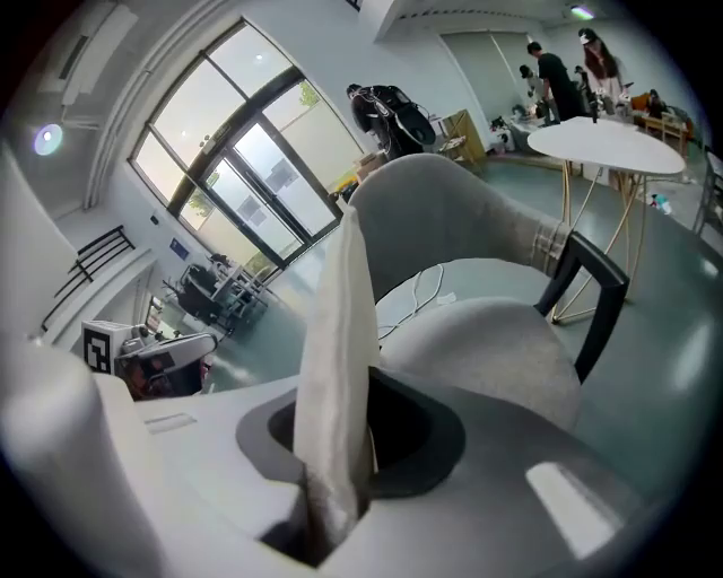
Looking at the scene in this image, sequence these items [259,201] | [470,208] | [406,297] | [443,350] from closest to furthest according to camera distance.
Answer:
1. [470,208]
2. [443,350]
3. [406,297]
4. [259,201]

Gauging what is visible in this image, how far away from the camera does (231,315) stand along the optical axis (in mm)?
3000

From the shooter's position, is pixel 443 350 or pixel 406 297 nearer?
pixel 443 350

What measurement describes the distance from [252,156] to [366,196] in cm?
316.0

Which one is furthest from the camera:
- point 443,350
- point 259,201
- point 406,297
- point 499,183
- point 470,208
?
point 259,201

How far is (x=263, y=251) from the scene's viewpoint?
3104 mm

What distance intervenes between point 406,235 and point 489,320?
269 mm

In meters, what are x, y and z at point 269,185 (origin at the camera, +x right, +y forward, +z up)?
(-1.519, 2.481, 1.692)

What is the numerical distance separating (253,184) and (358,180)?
1.831 meters

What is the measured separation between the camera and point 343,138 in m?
2.224

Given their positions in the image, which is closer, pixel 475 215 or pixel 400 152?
pixel 475 215

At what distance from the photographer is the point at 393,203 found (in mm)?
350

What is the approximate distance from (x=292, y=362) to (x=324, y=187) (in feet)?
8.758

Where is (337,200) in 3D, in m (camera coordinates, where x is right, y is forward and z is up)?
(-0.361, 2.713, 1.434)

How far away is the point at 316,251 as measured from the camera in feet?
9.482

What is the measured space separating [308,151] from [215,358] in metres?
4.435

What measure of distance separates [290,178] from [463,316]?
3.138 metres

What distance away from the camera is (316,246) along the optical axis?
10.033 ft

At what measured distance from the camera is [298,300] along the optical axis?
2096mm

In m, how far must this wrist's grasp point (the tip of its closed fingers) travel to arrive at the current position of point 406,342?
0.341

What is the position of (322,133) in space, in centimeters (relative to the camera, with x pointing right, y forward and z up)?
(-56.8, 214.6, 238.9)

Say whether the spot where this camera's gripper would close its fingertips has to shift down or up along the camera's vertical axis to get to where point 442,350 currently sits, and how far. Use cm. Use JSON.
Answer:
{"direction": "down", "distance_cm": 9.3}

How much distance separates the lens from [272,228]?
2927 millimetres

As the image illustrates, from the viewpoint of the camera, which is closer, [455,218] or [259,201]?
[455,218]

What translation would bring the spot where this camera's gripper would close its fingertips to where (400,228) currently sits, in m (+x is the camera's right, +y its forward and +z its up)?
(0.102, 0.264, 0.180)

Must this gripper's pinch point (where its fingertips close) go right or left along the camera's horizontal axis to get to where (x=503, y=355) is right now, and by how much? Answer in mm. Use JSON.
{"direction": "right", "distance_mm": 285}

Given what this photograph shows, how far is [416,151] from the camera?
1.421 metres
